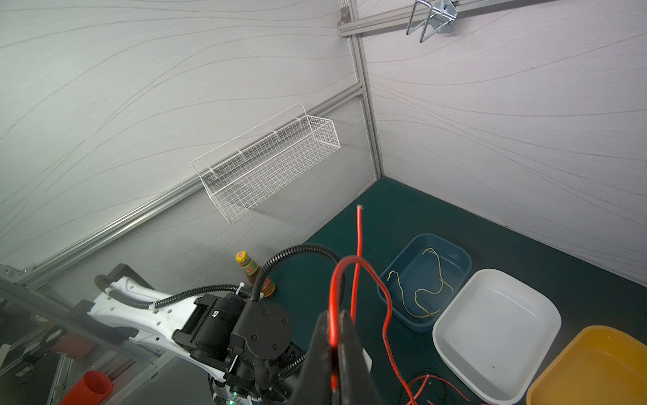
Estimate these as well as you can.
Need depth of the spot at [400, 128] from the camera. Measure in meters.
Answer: It's roughly 0.844 meters from the lens.
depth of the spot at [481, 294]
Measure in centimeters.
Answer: It's roughly 57.6 centimeters from the lens.
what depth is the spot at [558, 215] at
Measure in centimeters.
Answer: About 58.3 centimeters.
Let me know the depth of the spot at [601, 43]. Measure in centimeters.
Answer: The depth is 38.2 centimeters.
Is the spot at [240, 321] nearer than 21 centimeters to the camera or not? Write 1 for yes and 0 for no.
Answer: 0
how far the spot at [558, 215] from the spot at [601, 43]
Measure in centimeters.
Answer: Roughly 37.6 centimeters in a straight line.
